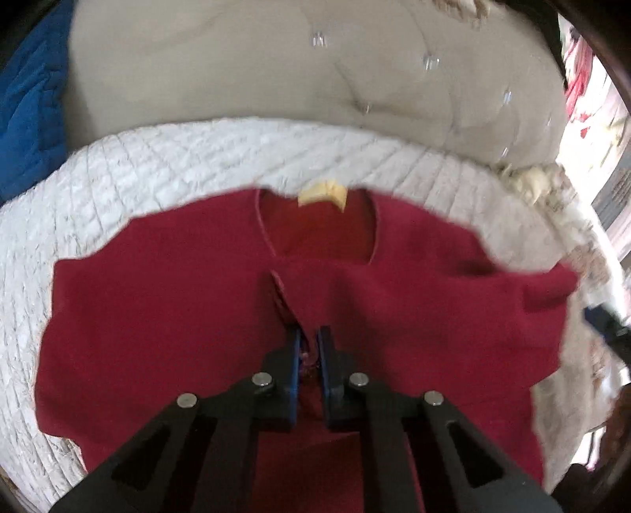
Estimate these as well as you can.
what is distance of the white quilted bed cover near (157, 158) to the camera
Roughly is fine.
22 cm
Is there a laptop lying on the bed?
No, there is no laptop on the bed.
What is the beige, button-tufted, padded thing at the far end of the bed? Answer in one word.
Headboard
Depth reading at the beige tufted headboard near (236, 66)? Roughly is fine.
23 cm
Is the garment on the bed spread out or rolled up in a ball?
It is spread out, with some folds and creases in it.
